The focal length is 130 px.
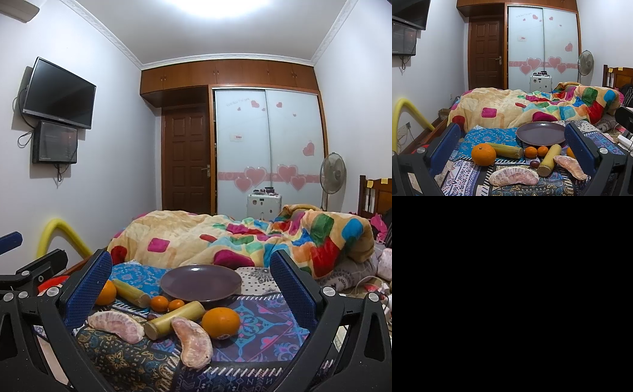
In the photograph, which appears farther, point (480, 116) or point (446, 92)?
point (446, 92)

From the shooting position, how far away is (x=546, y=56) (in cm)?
220.3

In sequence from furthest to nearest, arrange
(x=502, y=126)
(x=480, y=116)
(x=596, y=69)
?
(x=596, y=69) > (x=480, y=116) > (x=502, y=126)

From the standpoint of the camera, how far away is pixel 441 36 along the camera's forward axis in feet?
5.151

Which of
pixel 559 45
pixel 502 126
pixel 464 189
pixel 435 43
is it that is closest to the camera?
pixel 464 189

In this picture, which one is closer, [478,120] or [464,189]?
[464,189]

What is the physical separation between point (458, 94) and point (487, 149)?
2445mm

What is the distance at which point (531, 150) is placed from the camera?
1.073ft

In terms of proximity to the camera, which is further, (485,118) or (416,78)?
(416,78)

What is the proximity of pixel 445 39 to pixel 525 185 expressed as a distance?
7.162 feet

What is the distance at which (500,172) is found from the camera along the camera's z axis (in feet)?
0.833

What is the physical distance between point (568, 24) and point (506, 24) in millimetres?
1254

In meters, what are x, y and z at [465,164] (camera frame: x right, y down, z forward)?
(-0.127, 0.185, 0.292)

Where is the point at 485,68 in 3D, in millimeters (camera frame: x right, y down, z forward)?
(-622, -672, 2814)

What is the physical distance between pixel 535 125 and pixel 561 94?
89.7 cm

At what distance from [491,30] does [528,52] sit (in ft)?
3.705

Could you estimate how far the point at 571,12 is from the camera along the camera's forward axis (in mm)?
1943

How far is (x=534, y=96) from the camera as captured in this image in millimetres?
1229

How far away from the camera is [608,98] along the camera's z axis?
67.2cm

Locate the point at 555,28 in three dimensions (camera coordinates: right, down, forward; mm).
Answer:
(842, -1343, 2052)

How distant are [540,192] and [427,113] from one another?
5.303ft

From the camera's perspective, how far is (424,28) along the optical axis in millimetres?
981

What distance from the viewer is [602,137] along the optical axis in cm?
37.1
